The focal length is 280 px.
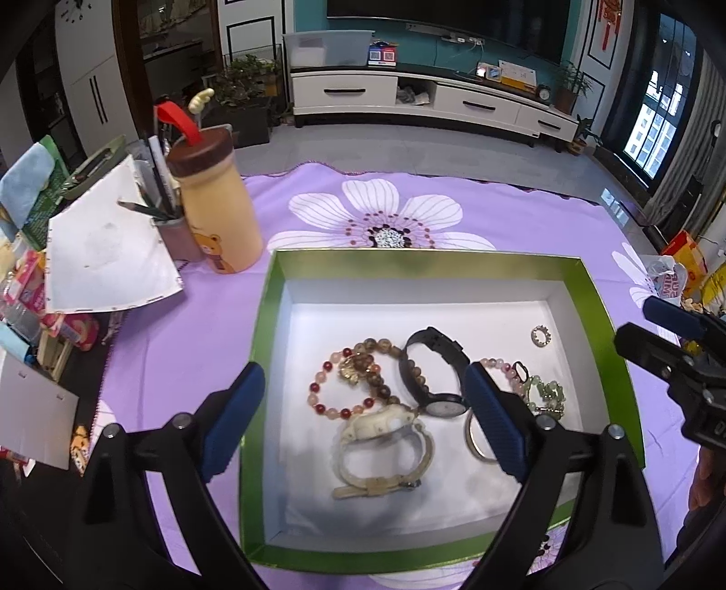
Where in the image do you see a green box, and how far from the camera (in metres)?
[268, 318], 0.179 metres

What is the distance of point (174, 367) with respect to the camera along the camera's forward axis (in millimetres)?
207

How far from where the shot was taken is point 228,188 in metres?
0.212

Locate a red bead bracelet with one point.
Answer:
(318,395)

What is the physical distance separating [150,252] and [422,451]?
12.17 inches

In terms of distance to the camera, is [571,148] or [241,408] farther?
[571,148]

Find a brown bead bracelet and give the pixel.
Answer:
(379, 359)

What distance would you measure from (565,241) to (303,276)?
0.371 meters

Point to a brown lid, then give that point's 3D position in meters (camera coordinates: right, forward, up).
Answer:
(199,154), at (-0.126, 0.170, 0.104)

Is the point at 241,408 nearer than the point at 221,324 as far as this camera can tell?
Yes

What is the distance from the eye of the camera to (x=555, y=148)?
164.9 centimetres

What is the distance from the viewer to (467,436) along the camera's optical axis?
0.184m

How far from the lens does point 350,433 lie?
15.9cm

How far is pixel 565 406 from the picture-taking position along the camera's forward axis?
0.193 m

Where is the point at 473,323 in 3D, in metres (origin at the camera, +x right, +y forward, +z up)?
(0.104, 0.245, -0.033)

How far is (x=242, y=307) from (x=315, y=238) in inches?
4.39

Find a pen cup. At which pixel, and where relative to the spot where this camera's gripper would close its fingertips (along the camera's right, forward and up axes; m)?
(175, 227), offset (-0.191, 0.103, 0.097)

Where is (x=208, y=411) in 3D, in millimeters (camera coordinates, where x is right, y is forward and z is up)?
(-49, 73, -40)

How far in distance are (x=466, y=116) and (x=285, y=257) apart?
1.783 m

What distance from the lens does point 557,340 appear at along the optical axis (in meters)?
0.233

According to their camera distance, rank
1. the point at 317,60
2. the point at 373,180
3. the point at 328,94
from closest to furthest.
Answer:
the point at 373,180
the point at 317,60
the point at 328,94

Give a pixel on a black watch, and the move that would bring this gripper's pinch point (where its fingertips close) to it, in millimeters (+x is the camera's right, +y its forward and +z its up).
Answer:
(436,363), offset (62, 93, -29)

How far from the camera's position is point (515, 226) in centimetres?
33.9
